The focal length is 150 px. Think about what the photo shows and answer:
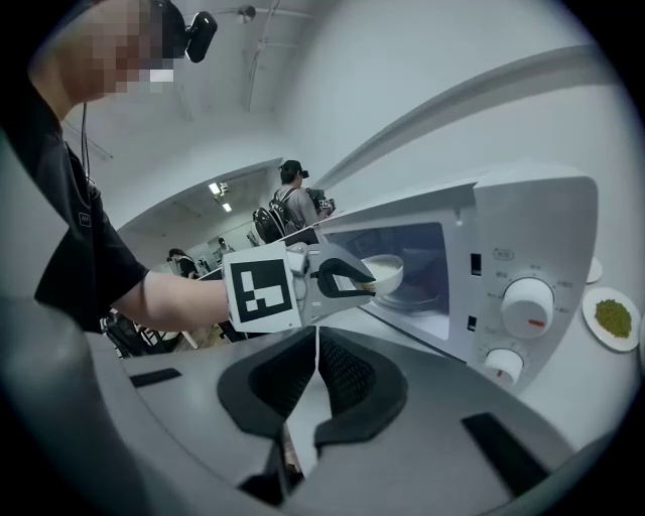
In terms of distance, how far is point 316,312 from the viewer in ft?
0.61

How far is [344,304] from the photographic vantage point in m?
0.20

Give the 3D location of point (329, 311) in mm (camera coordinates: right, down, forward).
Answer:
(11, 74, 190)

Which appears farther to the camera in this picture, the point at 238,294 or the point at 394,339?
the point at 394,339

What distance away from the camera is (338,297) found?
196 millimetres

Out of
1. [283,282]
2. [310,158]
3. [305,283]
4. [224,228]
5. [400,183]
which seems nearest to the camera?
[283,282]

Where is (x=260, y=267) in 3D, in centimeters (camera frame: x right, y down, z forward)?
(-5.5, 1.1, 13.4)

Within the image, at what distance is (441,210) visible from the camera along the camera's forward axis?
11.6cm

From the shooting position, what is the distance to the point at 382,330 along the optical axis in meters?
0.30

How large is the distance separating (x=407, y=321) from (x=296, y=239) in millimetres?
305

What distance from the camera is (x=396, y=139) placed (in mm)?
1010

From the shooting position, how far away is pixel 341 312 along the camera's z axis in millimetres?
431

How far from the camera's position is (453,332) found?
0.15 meters

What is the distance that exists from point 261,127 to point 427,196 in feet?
9.76

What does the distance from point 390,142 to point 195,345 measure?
3.65 m

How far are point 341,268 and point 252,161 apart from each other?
255.9 centimetres

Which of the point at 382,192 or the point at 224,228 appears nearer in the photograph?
the point at 382,192
